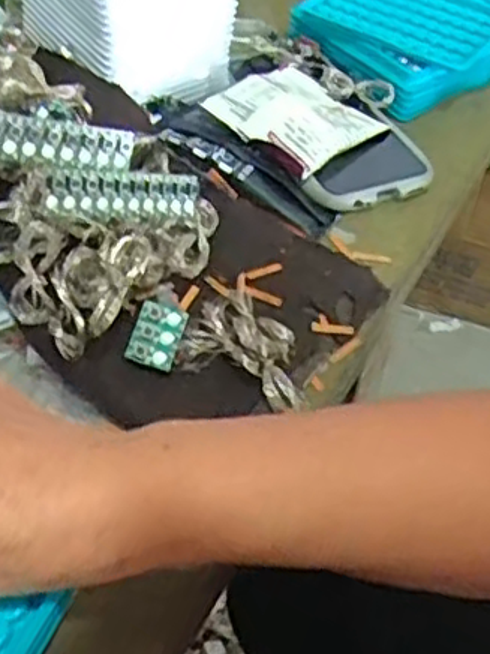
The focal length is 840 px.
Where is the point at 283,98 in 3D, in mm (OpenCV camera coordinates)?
(25, -144, 521)

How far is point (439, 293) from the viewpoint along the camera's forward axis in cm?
140.8

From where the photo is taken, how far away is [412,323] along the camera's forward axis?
1.457 m

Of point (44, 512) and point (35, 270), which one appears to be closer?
point (44, 512)

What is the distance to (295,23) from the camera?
599mm

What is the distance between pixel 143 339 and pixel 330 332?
0.099m

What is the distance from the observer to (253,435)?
31.4 centimetres

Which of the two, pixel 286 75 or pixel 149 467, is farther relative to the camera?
pixel 286 75

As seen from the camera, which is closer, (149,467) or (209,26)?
(149,467)

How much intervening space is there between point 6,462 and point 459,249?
1162 mm

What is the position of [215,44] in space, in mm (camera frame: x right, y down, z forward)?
(-19, -182, 531)

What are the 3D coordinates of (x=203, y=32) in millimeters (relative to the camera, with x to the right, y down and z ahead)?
(-27, -186, 521)

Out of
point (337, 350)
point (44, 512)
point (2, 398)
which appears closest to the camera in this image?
point (44, 512)

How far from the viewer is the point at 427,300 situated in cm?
142.2

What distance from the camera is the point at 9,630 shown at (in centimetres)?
30.5

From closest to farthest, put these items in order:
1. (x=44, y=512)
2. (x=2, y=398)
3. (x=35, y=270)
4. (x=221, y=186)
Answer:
(x=44, y=512)
(x=2, y=398)
(x=35, y=270)
(x=221, y=186)

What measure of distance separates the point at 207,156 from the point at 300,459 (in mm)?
251

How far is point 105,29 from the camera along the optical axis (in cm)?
49.3

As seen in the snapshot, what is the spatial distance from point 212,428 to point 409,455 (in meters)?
0.073

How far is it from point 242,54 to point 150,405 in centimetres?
29.1

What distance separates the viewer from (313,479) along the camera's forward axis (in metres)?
0.296

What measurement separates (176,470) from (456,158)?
345 mm

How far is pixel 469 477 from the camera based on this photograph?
30.5 cm
